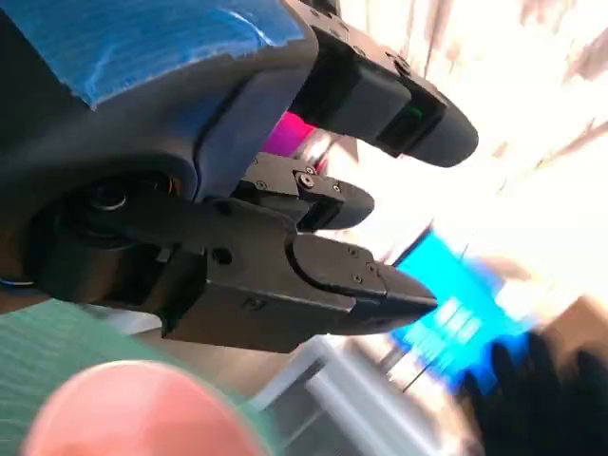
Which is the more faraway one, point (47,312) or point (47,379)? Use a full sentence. Between point (47,379) and point (47,312), the one that lies farther from the camera is point (47,312).
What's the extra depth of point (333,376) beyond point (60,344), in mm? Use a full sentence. How much farther point (333,376) is than point (60,344) from the camera: 715 millimeters.
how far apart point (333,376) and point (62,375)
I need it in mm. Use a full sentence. distance from point (333,376) to point (62,375) is roughly 853 millimeters
